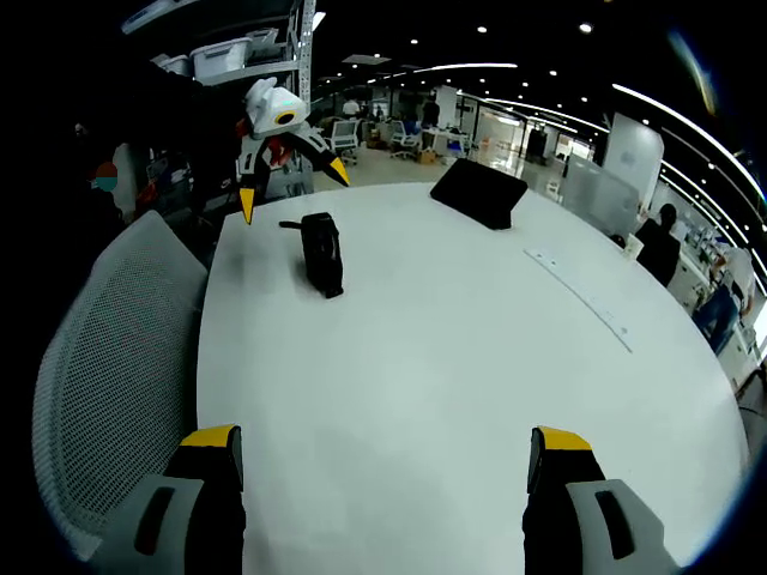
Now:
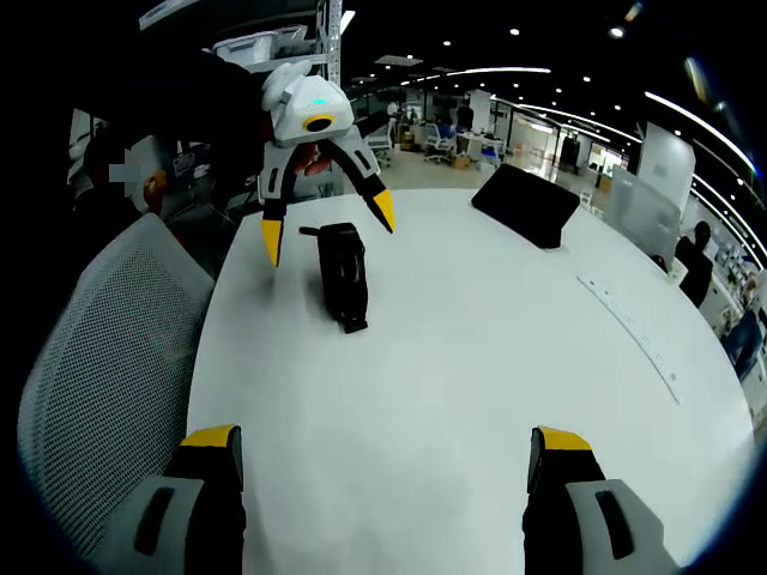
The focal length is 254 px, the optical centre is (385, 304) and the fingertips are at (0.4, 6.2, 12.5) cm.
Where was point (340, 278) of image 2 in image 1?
[320, 253]
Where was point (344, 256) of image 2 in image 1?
[324, 236]
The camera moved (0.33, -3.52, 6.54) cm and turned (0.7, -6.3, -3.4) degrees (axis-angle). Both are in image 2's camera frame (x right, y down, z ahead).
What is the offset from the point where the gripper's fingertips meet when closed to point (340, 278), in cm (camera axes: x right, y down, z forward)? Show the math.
Match in image 1: (320, 253)
Lens distortion: too large to triangulate
Estimated depth ≈ 25.5 cm
Right of the camera = (x − centre x) × depth / focal length = (340 − 385) × 25.5 / 254 = -4.5 cm
Down from the camera = (y − centre y) × depth / focal length = (278 − 304) × 25.5 / 254 = -2.6 cm
Offset = (right, down, depth) − fingertips = (-4.5, -2.6, 25.5) − (0.4, 6.2, 12.5) = (-4.9, -8.8, 13.0) cm
Between the fingers? no
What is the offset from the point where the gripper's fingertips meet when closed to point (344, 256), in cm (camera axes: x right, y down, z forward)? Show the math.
Match in image 1: (324, 236)
Lens distortion: too large to triangulate
Estimated depth ≈ 25.1 cm
Right of the camera ≈ -4.2 cm
Down from the camera ≈ -4.8 cm
Offset = (right, down, depth) − fingertips = (-4.2, -4.8, 25.1) − (0.4, 6.2, 12.5) = (-4.6, -11.0, 12.6) cm
Between the fingers? no
